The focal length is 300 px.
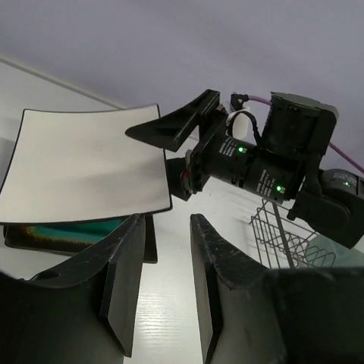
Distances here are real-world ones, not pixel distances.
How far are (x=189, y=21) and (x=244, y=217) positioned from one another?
1.472 ft

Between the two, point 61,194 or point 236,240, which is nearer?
point 61,194

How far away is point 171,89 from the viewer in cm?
73.5

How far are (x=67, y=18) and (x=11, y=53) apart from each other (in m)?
0.143

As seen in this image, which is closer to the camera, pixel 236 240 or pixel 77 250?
pixel 77 250

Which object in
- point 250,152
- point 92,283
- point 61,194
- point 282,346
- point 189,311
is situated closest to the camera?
point 282,346

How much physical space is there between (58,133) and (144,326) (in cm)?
30.1

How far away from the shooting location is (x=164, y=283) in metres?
0.464

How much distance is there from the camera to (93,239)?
0.410 m

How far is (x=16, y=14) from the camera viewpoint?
1.851 ft

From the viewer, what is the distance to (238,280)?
0.067m

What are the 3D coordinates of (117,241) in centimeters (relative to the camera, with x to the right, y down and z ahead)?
(-2.3, 2.1, 10.3)

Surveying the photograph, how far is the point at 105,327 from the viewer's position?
0.251ft

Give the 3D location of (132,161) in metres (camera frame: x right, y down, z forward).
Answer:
(-0.069, -0.028, 0.411)

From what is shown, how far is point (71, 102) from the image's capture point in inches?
24.56

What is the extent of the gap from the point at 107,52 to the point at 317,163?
52.9 cm

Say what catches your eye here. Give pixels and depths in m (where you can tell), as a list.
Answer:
- teal plate [77, 227]
- white plate [85, 163]: 0.402 m
- rack [274, 227]: 0.742 m

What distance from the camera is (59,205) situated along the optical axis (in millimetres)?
357
